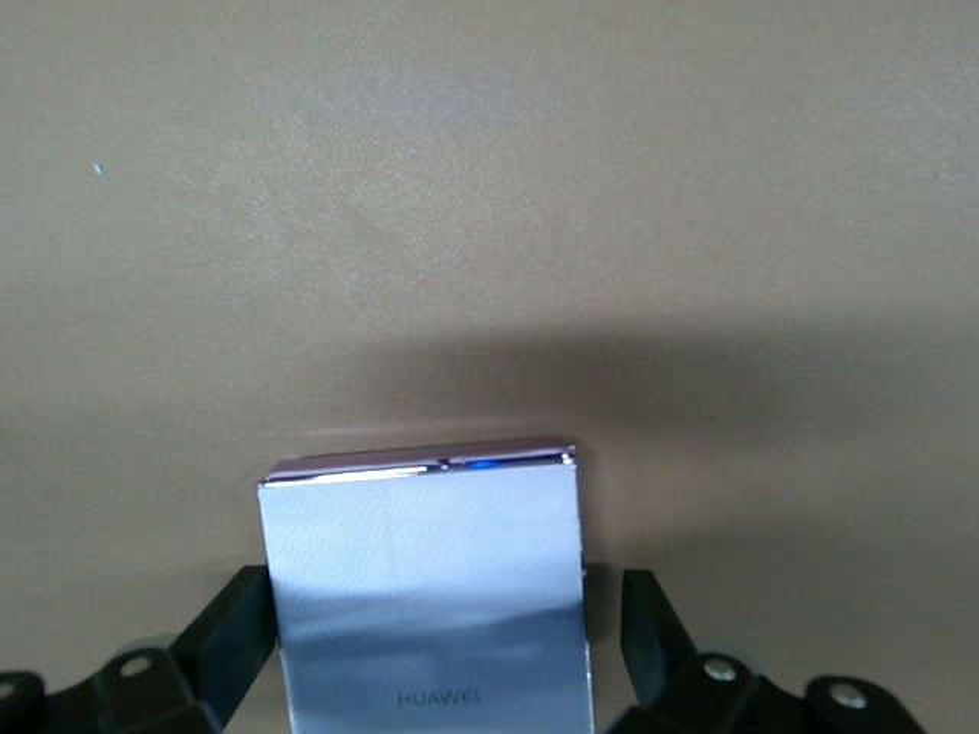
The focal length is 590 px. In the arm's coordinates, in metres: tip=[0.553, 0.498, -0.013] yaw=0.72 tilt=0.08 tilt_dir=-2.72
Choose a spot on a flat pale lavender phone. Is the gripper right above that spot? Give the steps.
Flat pale lavender phone: pixel (424, 587)
Going straight down, the gripper lands at: (454, 584)
Offset right in the image ≈ -0.002 m
Offset up in the image ≈ 0.013 m
Image right, in the arm's axes = (cos(yaw), sin(yaw)) = (cos(0.72), sin(0.72)) = (0.752, 0.659)
Image up, in the arm's axes = (-sin(yaw), cos(yaw)) = (-0.659, 0.752)
Move = offset right × image right + offset up × image up = -0.002 × (0.752, 0.659) + 0.013 × (-0.659, 0.752) = (-0.010, 0.008) m
Goal = tip + move = (0.553, 0.498) + (-0.010, 0.008) = (0.543, 0.506) m
Length of the move = √((-0.010)² + 0.008²) = 0.013 m
Lined up (within 0.02 m)? 0.013 < 0.02, so yes
